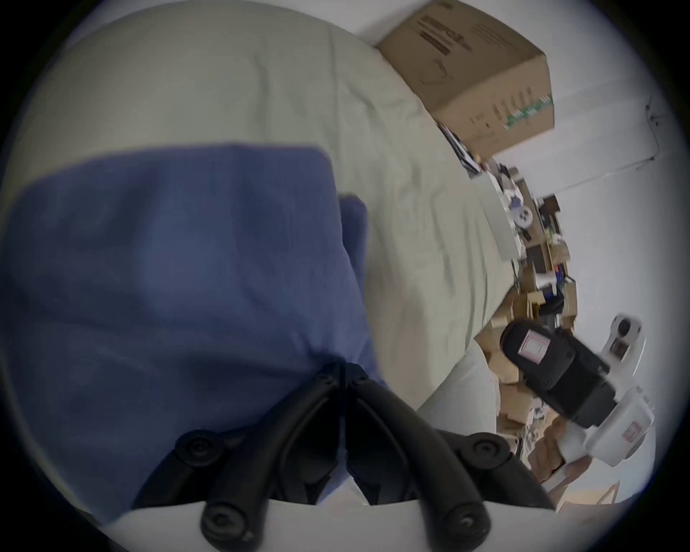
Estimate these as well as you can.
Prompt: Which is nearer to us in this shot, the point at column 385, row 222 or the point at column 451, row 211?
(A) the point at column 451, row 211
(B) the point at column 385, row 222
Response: (B) the point at column 385, row 222

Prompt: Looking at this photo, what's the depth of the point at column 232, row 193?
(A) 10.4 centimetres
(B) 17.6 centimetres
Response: (A) 10.4 centimetres

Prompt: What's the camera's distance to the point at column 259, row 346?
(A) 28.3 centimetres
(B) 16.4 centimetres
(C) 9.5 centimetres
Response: (C) 9.5 centimetres

